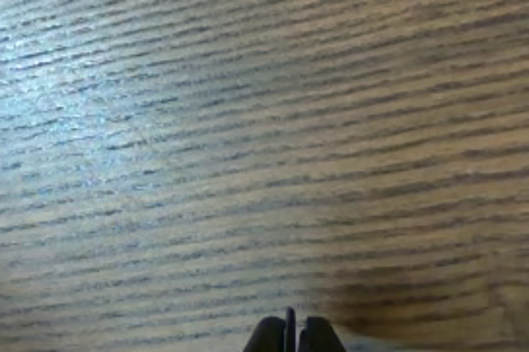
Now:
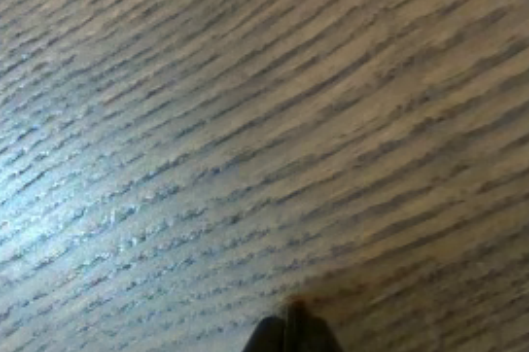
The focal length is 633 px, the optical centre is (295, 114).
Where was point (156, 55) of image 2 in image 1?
out of view
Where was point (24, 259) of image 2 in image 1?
[502, 158]
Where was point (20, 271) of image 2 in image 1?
[490, 168]
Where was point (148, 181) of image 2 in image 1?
out of view
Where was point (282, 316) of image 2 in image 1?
on the gripper
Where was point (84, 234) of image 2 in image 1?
out of view
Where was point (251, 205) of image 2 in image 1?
out of view
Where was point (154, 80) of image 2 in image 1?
out of view
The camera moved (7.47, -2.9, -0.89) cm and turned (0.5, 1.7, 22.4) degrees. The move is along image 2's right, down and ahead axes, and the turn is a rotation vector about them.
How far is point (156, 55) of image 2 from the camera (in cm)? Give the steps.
Match in image 1: out of view, so can't triangulate
Depth by eye: about 9.6 cm
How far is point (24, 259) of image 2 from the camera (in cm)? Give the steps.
Match in image 1: (502, 158)
Lens distortion: small
Corrected for the turn = (502, 158) rotated by (-0.5, -1.7, -22.4) degrees = (484, 85)
Shift in x = 484 - 24 = 460 px
Pixels from centre = 484 - 295 = 189 px
Depth = (focal length * move right - pixels from centre * move ahead) / shift = (633 * 7.47 - 189 * (-0.89)) / 460 = (4728.51 - (-168.21)) / 460 = 4896.72 / 460 = 10.6 cm
